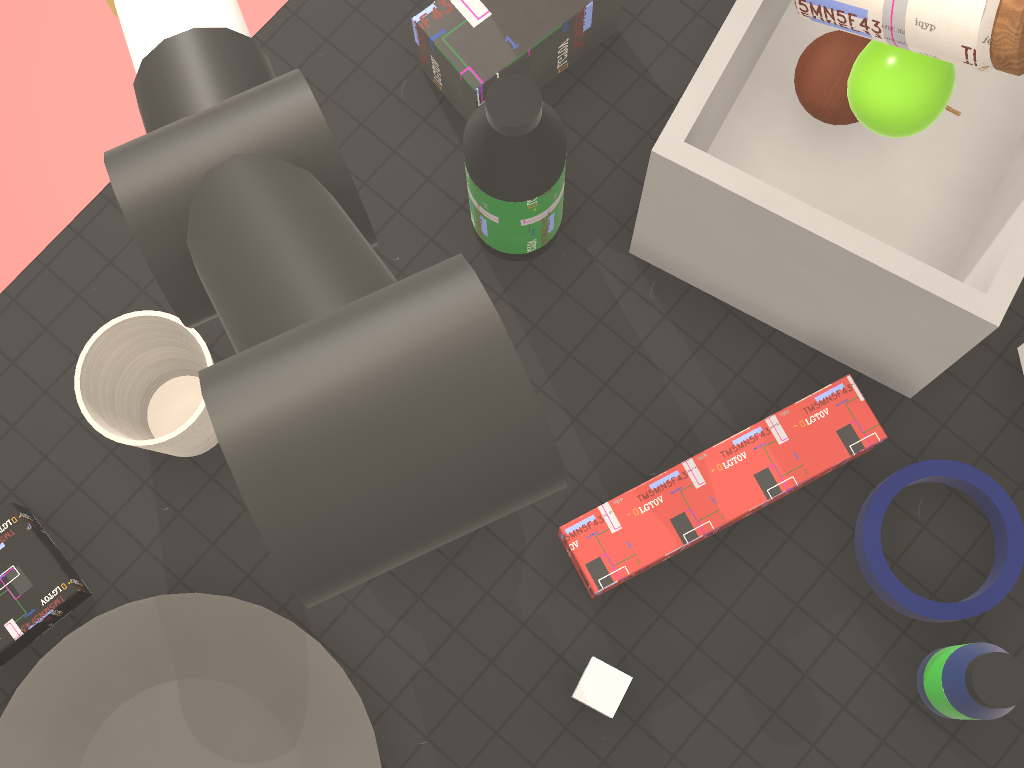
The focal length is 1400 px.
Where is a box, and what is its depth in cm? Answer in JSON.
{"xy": [721, 486], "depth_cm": 82.7}
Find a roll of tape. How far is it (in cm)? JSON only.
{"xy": [995, 513], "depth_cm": 84.7}
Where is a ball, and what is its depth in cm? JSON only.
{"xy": [828, 76], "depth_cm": 86.8}
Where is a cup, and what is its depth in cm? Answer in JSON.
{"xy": [146, 384], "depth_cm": 86.7}
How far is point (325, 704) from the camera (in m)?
0.827
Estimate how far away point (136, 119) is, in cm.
187.3
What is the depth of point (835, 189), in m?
0.908
